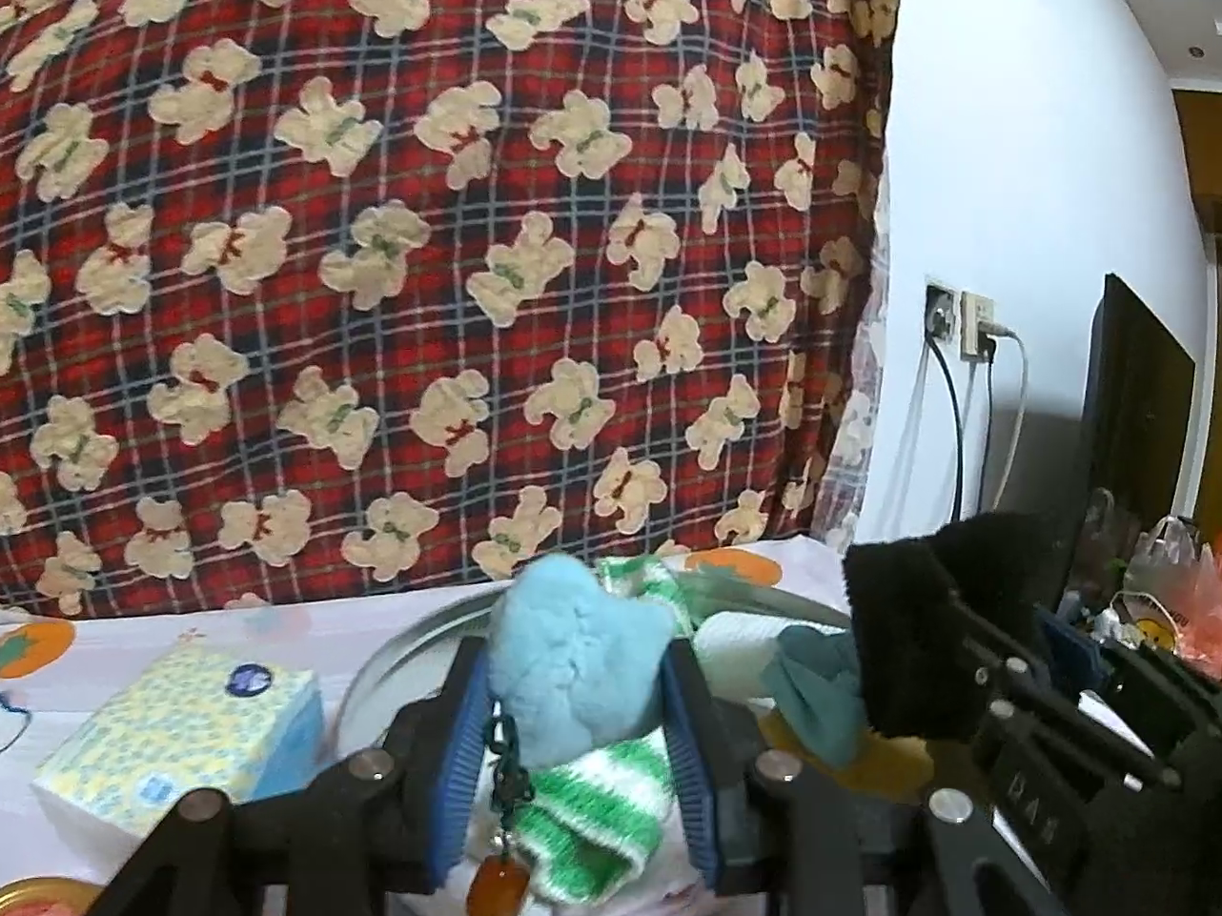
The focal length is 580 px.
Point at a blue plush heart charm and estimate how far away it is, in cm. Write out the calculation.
Location: (578, 655)
Opposite edges: (548, 556), (613, 742)
Apparent span = √((613 - 548)² + (742 - 556)²) = 197 px
True span ≈ 4.1 cm
Depth = focal length · true span / apparent span = 580 · 4.1 / 197 = 12.1 cm
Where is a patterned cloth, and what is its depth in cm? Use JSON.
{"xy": [292, 229], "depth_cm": 31.3}
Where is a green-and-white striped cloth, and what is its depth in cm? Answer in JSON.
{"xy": [588, 831], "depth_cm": 17.2}
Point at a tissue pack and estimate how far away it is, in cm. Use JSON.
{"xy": [217, 720], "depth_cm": 20.3}
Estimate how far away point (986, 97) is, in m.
0.53
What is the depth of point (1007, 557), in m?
0.17
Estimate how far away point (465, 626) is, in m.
0.31
